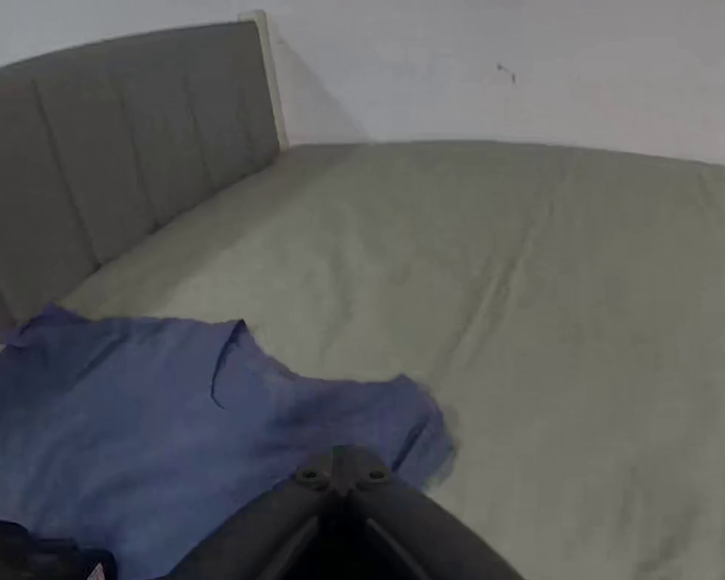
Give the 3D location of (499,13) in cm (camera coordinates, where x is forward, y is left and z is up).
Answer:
(75.2, -30.1, 59.0)

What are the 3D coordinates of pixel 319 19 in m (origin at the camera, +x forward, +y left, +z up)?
(0.884, 0.098, 0.654)

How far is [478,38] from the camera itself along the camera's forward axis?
799 millimetres

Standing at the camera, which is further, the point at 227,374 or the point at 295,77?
the point at 295,77

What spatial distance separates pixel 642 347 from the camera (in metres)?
0.321

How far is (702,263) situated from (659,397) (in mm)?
258

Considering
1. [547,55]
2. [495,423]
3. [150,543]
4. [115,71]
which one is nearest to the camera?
[150,543]

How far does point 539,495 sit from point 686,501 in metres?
0.104

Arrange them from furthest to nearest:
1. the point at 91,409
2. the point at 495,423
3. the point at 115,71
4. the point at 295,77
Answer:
the point at 295,77
the point at 115,71
the point at 91,409
the point at 495,423

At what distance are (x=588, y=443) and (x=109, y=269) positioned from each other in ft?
2.116

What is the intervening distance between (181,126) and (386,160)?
42.0 centimetres

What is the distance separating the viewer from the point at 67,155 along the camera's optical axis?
0.501 metres

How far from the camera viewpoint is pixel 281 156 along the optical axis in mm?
1008

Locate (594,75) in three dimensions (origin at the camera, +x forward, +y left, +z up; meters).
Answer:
(0.752, -0.508, 0.457)

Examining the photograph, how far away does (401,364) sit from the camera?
1.139 feet

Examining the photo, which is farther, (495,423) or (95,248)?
(95,248)

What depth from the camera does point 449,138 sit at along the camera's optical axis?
956 millimetres

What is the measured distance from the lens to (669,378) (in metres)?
0.286

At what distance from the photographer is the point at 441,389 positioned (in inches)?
12.51

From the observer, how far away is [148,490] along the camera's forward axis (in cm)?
25.7

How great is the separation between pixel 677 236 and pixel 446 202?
345 mm

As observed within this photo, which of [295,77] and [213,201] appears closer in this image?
[213,201]

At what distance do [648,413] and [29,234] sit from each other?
28.43 inches
